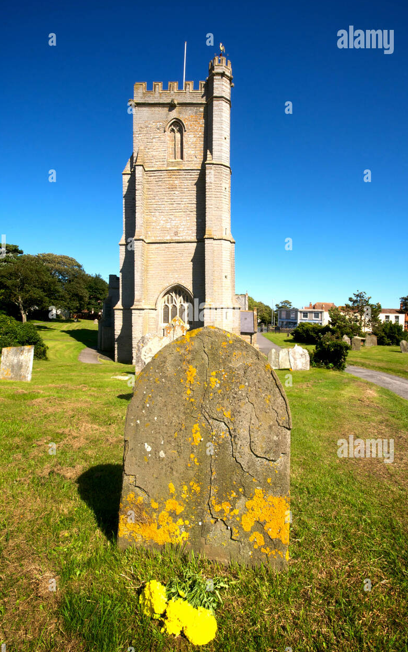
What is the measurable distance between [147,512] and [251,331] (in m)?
25.9

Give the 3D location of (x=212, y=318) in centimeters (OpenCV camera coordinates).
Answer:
(53, -41, 1788)

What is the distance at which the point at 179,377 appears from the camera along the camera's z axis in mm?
3012

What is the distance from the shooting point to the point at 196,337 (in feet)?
10.1

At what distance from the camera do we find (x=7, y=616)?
7.48ft

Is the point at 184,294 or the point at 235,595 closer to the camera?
the point at 235,595

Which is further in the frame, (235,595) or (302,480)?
(302,480)

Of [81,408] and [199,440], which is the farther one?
[81,408]

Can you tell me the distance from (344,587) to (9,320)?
2271cm

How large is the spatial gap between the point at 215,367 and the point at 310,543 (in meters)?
2.17

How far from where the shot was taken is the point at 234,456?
289 centimetres

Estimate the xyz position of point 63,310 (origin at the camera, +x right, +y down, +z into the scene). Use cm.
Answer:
(-2470, -262, 5474)

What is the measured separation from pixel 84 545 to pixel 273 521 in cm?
190

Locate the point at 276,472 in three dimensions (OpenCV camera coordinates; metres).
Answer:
(0.69, 1.39, 2.84)

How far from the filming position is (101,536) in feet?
10.3

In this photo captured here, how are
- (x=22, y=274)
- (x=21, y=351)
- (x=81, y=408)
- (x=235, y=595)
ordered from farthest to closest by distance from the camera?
(x=22, y=274) > (x=21, y=351) > (x=81, y=408) > (x=235, y=595)

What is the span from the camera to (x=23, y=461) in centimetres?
485

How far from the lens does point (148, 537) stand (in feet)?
9.62

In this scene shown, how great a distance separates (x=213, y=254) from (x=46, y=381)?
1120cm

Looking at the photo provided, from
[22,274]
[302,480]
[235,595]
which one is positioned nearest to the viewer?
[235,595]

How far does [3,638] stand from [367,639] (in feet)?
8.57

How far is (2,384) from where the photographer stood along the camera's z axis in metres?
9.82

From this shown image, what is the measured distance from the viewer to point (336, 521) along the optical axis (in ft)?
11.7
